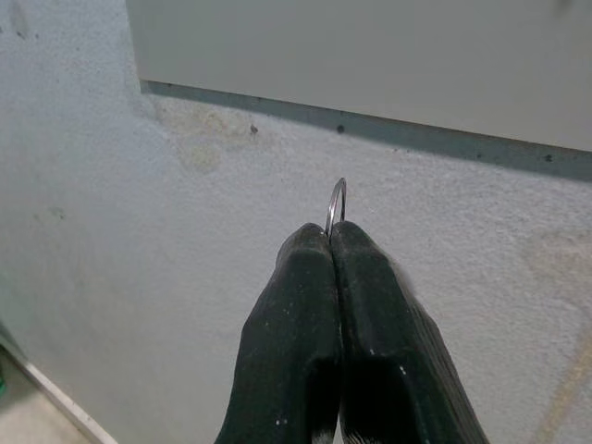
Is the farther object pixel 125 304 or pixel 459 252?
pixel 125 304

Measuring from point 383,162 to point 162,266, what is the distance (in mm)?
235

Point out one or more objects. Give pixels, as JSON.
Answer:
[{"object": "key ring", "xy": [337, 204]}]

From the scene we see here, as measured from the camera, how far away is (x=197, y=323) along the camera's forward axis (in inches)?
13.13

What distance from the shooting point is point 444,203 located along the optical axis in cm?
16.1

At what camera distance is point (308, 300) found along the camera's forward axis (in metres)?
0.063

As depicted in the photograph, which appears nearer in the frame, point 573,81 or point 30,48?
point 573,81

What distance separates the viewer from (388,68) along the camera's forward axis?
14.8 centimetres

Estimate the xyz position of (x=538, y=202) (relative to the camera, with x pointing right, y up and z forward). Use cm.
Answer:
(9.1, 0.6, 14.0)

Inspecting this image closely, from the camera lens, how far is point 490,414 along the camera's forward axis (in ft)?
0.633

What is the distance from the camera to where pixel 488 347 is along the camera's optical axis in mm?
177

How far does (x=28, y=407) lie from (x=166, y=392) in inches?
28.68

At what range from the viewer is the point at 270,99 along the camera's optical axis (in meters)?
0.193

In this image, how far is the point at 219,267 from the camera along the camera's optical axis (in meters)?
0.278

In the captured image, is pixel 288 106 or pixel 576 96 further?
pixel 288 106

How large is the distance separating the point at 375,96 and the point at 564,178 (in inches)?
3.03

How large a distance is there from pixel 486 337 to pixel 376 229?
0.072 metres

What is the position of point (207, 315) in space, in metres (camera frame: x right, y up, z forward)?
(-0.076, -0.083, 0.317)
